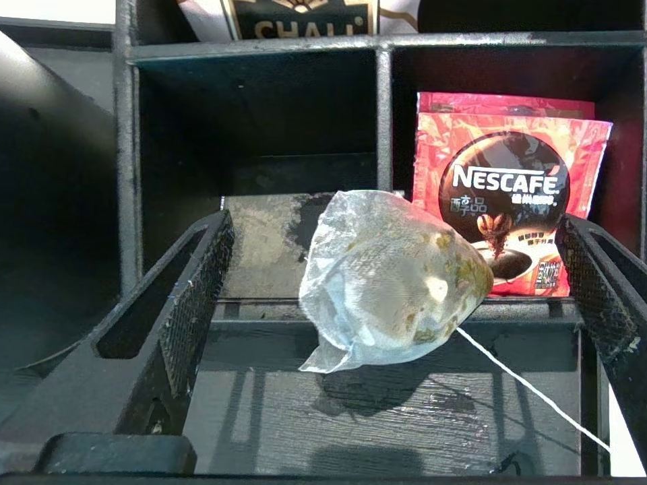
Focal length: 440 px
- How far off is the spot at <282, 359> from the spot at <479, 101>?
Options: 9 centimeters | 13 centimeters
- 13 centimeters
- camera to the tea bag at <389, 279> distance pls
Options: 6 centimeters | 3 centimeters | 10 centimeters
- 10 centimeters
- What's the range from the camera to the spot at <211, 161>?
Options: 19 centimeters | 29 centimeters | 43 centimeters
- 19 centimeters
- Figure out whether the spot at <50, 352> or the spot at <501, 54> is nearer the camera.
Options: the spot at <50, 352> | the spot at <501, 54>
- the spot at <501, 54>
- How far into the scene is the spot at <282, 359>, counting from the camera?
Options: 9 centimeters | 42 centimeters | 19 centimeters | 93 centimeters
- 19 centimeters
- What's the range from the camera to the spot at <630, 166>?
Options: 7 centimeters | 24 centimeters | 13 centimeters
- 13 centimeters
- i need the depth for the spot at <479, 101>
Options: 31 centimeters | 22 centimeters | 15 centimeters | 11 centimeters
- 15 centimeters
